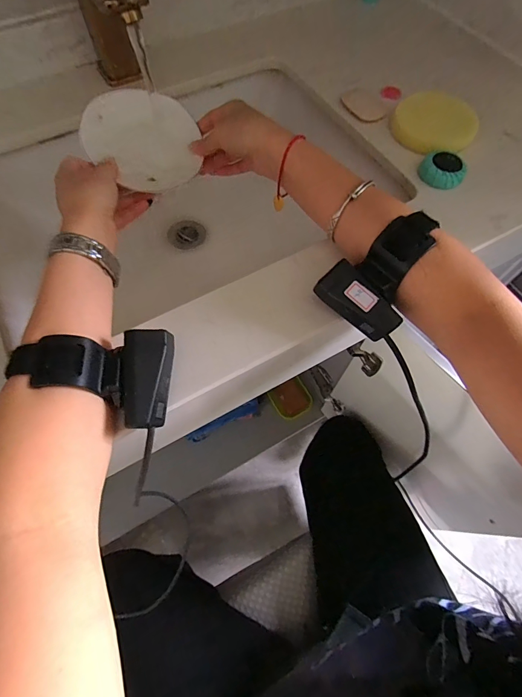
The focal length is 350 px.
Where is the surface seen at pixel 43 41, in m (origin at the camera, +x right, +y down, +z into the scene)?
(-0.268, -0.378, 0.436)

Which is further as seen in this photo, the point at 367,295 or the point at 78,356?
the point at 367,295

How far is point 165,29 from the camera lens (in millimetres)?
474

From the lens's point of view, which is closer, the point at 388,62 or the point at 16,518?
the point at 16,518

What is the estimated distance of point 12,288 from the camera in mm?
363

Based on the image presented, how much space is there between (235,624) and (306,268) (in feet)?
1.724

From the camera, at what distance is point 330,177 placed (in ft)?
0.991

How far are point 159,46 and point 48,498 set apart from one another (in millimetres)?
567

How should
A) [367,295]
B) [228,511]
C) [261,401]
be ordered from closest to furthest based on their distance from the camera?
[367,295], [261,401], [228,511]

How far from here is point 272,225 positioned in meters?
0.558

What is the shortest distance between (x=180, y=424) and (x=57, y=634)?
196mm

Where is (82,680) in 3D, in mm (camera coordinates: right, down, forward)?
(-75, 139, 149)

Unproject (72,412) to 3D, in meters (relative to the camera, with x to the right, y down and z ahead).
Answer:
(-0.120, 0.041, 0.225)

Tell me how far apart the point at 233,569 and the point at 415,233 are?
98.8 cm

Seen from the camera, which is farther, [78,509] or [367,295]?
[367,295]

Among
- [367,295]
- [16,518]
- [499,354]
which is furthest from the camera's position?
[367,295]

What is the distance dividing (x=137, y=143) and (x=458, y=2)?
1.661 ft

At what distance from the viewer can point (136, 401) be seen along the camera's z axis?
245mm

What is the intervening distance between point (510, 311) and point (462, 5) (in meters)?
0.535

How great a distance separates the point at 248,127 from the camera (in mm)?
331

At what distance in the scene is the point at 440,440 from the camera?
0.490 metres

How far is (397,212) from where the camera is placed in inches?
10.99

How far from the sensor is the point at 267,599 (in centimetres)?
53.3
